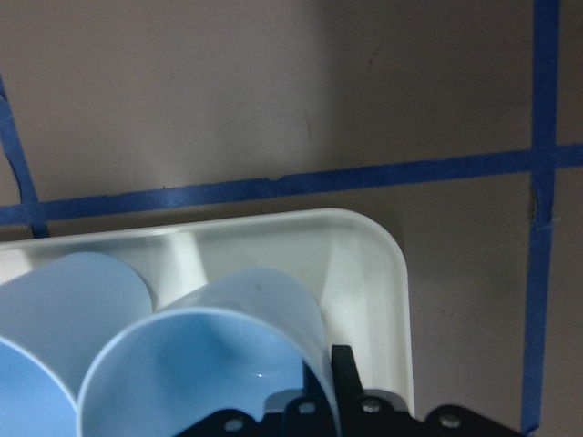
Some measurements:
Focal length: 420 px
* **camera range to the surface at <110, 406>:** 14 cm.
* **the surface at <97, 67> camera distance:** 19 cm.
* **the surface at <285, 285> camera depth:** 19 cm.
* **camera range to the surface at <470, 63>:** 18 cm.
